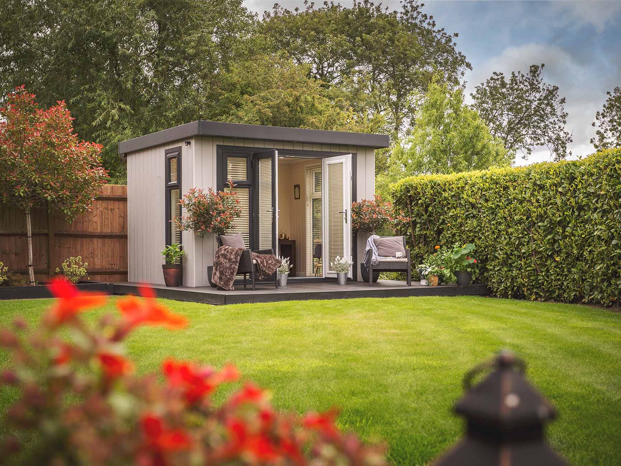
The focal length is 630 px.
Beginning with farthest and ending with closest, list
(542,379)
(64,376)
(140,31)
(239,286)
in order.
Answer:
1. (140,31)
2. (239,286)
3. (542,379)
4. (64,376)

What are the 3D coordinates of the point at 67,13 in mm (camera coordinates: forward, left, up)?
(17613, 6784, 6106)

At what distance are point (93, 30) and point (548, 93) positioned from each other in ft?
63.8

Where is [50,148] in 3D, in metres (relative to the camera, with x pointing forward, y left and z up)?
(9.72, 3.99, 1.30)

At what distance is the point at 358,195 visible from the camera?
437 inches

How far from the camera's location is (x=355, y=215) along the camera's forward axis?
10.6 m

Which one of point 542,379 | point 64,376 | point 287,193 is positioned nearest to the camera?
point 64,376

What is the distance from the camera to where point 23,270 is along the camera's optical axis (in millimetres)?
10658

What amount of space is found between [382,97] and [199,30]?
26.2ft

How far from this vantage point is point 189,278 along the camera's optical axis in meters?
9.89

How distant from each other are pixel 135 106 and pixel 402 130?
35.1ft

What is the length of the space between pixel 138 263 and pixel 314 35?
49.6 feet

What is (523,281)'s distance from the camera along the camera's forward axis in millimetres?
9242

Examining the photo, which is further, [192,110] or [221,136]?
[192,110]

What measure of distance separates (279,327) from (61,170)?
556 cm

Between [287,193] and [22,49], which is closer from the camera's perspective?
[287,193]

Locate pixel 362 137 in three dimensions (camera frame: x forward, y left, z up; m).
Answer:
(11.00, -0.91, 1.67)

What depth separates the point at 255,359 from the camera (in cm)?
465

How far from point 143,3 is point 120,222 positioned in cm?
958

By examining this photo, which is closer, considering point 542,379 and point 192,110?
point 542,379

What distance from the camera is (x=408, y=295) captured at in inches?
373

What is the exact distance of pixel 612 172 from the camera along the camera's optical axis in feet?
25.3

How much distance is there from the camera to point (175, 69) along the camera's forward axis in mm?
19882
